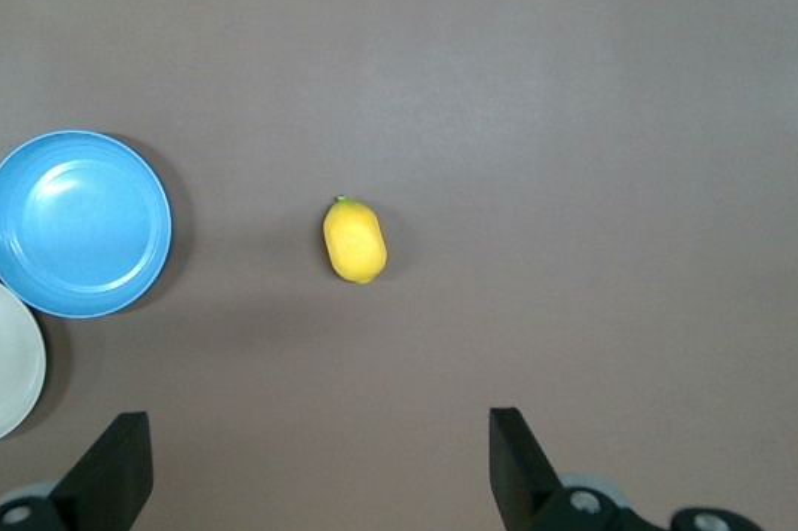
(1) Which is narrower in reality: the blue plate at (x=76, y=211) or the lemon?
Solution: lemon
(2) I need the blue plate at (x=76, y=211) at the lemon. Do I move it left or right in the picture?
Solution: right
